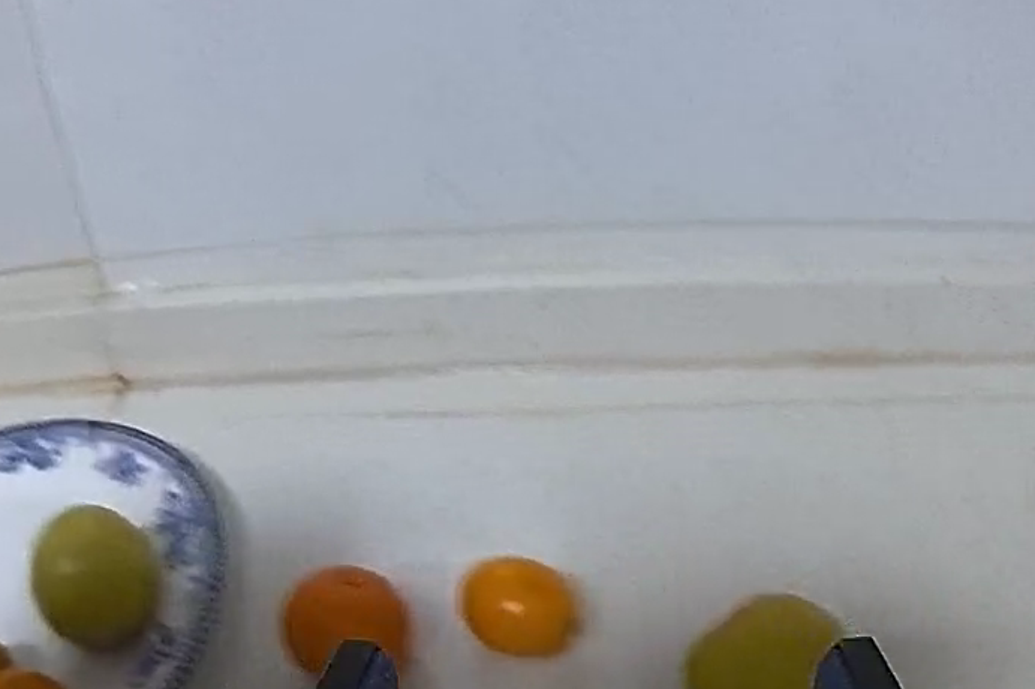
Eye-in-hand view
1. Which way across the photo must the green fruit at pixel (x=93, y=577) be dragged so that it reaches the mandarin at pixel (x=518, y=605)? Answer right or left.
Right.
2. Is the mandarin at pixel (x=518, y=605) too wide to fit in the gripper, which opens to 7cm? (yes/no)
No.
